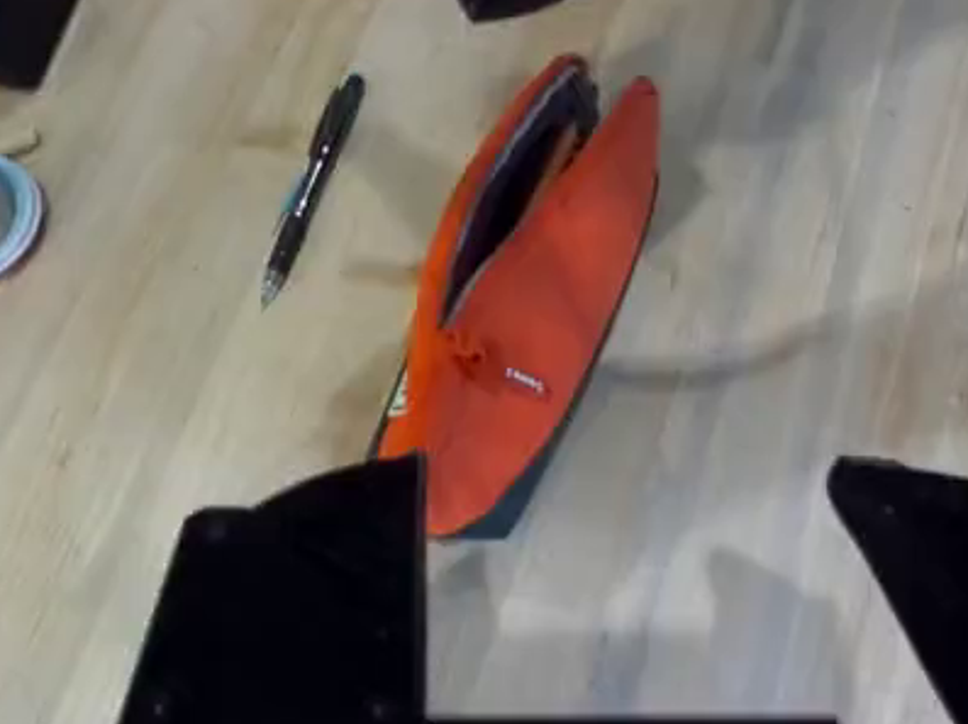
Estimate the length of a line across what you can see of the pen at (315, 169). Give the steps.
Real size ≈ 14.2 cm
Endpoints: (260, 301), (356, 74)
Apparent size = √((356 − 260)² + (301 − 74)²) = 246 px
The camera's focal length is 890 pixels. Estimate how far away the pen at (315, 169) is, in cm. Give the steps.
Depth = focal length × real size ÷ apparent size = 890 × 14.2 ÷ 246 = 51.4 cm
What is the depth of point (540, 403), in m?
0.378
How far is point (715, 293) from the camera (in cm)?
44.2
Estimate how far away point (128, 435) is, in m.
0.459
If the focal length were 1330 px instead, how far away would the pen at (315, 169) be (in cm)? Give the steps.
Depth = focal length × real size ÷ apparent size = 1330 × 14.2 ÷ 246 = 76.8 cm
